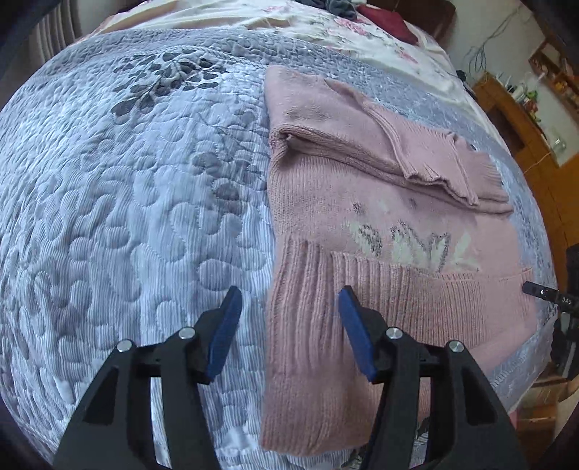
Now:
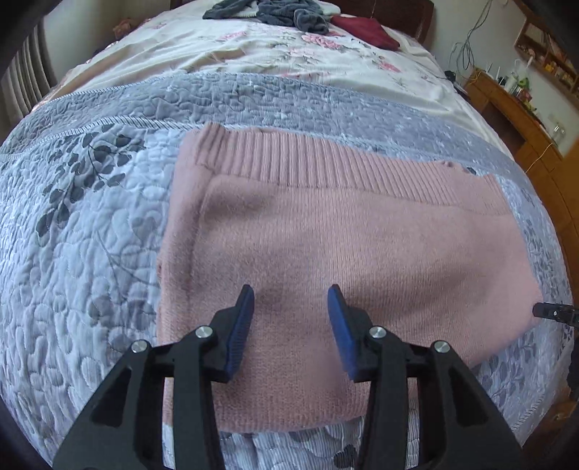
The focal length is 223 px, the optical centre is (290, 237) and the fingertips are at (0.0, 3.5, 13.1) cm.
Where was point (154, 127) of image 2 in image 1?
[232, 60]
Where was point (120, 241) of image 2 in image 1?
[225, 120]
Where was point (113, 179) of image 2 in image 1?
[204, 85]
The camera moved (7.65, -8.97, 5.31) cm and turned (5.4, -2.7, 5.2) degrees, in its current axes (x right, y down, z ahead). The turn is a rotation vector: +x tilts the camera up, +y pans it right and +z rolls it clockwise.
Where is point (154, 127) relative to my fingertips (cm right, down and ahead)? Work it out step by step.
In image 1: (232, 60)
Lens distortion: too large to triangulate
Depth ≈ 21.7 cm
Right of the camera ≈ -17.3 cm
Down from the camera ≈ -14.0 cm
From the fingertips = (right, down, depth) - fingertips = (-17.3, -14.0, 21.7) - (0.0, 3.5, 13.1) = (-17.3, -17.5, 8.6) cm
Is that point where the fingertips would close? no
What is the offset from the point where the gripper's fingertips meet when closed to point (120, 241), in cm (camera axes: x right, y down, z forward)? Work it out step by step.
In image 1: (225, 120)
Lens distortion: too large to triangulate
Depth ≈ 14.2 cm
Right of the camera ≈ -13.8 cm
Down from the camera ≈ 0.3 cm
From the fingertips = (right, down, depth) - fingertips = (-13.8, 0.3, 14.2) - (0.0, 3.5, 13.1) = (-13.8, -3.2, 1.1) cm
Is that point where the fingertips would close? no
